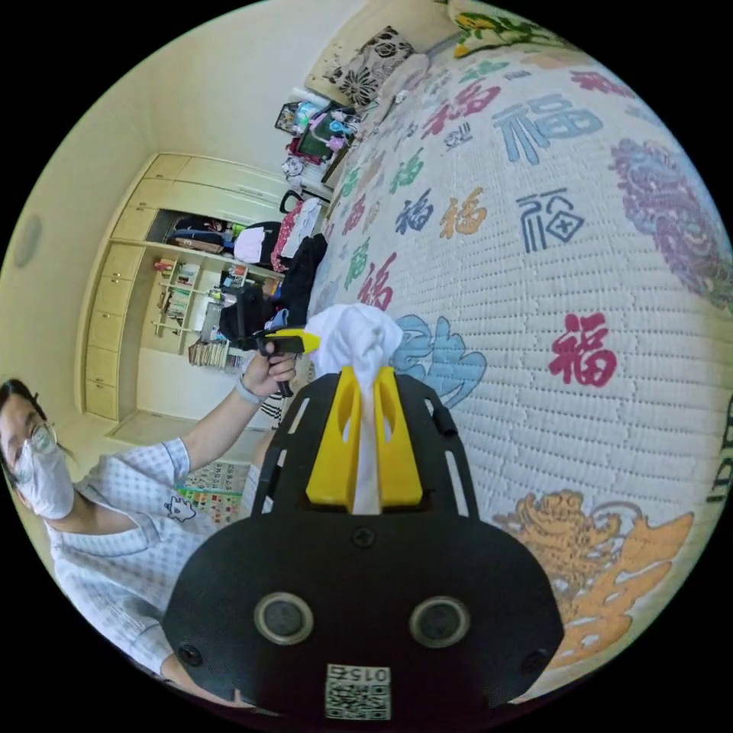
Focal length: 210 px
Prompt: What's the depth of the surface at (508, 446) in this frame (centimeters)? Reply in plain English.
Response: From the viewpoint of this photo, the surface at (508, 446) is 10.9 cm away.

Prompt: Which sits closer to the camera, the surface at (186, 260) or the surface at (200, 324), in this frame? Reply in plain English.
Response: Out of the surface at (186, 260) and the surface at (200, 324), closest to the camera is the surface at (186, 260).

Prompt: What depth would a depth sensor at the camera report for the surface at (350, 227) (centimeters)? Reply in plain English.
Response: From where the picture was taken, the surface at (350, 227) is about 43.0 cm away.

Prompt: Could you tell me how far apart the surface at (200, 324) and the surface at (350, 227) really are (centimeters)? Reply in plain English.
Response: From the surface at (200, 324) to the surface at (350, 227) it is 245.4 cm.

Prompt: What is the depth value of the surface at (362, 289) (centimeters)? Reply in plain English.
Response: The surface at (362, 289) sits 31.3 cm from the camera.

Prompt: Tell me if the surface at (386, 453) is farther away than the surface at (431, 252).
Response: no

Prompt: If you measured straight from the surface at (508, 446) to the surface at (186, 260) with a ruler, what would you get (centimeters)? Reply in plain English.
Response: Taking depth into account, the surface at (508, 446) and the surface at (186, 260) are 280.0 cm apart.

